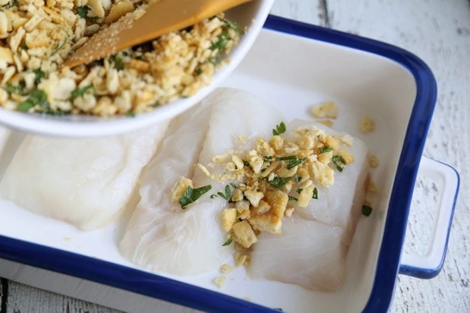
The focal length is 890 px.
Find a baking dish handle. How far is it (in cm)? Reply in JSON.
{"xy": [441, 223], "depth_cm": 56.2}
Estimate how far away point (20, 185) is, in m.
0.582
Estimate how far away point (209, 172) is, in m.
0.582
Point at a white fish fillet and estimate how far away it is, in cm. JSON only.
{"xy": [200, 217], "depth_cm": 56.6}
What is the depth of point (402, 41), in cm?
72.9
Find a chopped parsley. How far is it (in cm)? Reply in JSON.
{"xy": [192, 195], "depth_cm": 57.8}
